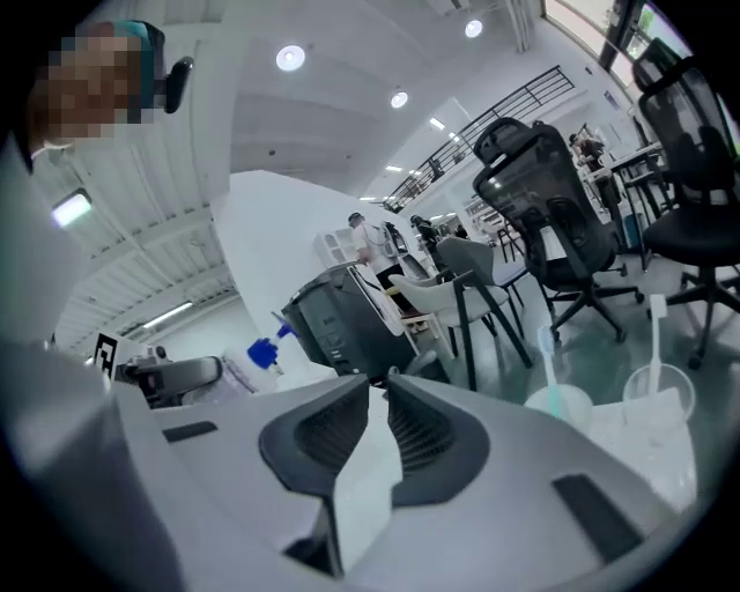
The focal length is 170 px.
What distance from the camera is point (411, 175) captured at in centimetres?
550.9

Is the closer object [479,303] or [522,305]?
[479,303]

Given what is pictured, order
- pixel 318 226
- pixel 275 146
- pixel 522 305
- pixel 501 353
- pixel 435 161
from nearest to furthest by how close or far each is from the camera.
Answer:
pixel 501 353, pixel 522 305, pixel 318 226, pixel 275 146, pixel 435 161

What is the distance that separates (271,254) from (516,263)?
9.076 feet

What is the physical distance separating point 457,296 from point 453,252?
1.431 ft

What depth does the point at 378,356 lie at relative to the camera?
4.246 feet

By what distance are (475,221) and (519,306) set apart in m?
4.293

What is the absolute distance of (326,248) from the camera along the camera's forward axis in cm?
259.4

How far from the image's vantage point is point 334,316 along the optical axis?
1266mm

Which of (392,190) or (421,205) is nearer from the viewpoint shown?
(421,205)

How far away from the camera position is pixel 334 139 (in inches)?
173.17

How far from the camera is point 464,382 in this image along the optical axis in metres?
0.918

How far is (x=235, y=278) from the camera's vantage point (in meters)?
1.328

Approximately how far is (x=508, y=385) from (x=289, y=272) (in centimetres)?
260.9

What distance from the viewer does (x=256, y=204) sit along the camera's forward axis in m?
2.312

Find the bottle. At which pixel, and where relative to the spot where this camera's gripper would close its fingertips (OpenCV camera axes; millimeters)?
(263, 354), offset (-109, 13, 50)

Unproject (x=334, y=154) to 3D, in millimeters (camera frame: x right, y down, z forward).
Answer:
(-1357, -4690, 4994)

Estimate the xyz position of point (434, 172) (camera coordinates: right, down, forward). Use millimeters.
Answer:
(1970, -3894, 4925)
